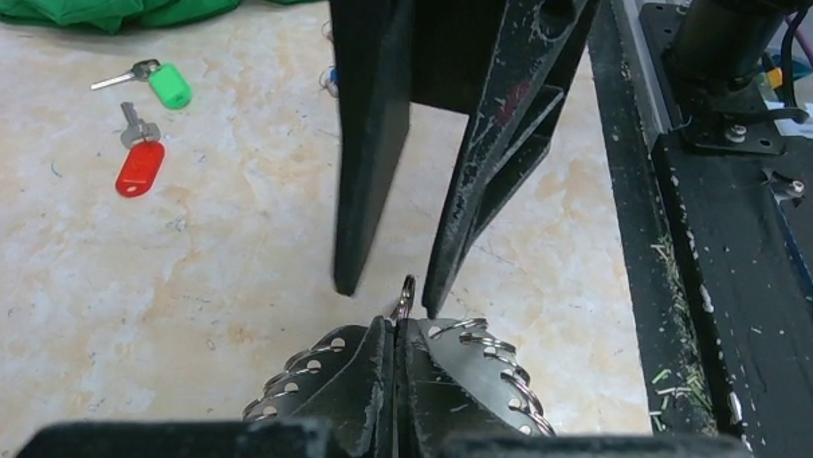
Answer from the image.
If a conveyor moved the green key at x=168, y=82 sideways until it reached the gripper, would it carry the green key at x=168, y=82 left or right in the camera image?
right

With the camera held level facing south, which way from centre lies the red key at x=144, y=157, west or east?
east

